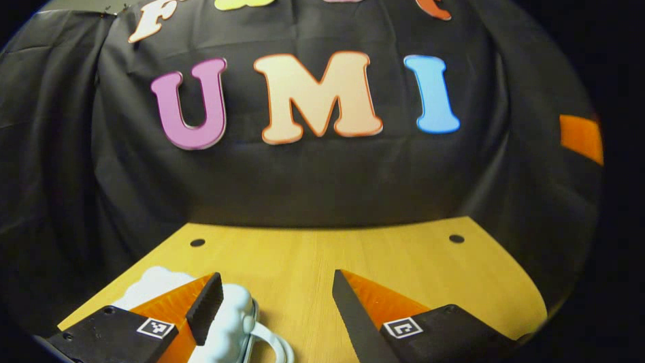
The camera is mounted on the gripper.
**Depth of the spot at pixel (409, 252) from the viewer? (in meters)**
~0.538 m.

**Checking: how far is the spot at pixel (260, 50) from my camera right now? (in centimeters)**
~51.7 cm.

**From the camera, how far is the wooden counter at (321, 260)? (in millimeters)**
~532 mm.

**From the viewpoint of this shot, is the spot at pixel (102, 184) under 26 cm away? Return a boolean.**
False

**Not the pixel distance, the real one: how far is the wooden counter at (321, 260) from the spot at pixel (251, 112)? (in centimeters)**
~50.6 cm.

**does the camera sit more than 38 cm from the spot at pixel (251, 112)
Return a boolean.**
True

